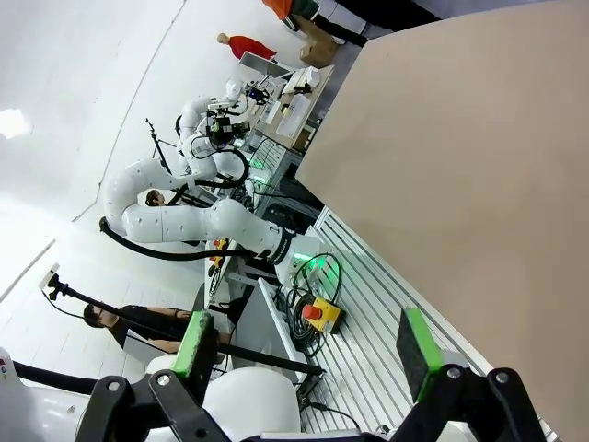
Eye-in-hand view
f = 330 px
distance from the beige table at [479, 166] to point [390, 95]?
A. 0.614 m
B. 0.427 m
B
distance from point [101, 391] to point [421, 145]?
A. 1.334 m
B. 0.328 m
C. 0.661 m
C
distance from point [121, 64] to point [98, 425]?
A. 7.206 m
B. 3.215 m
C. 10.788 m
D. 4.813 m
D
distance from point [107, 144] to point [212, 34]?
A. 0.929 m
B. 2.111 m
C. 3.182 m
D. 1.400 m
B
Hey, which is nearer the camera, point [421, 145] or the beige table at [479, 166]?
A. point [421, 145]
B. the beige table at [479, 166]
B
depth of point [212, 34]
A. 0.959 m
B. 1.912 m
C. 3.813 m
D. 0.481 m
C
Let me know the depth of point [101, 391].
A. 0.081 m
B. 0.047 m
A
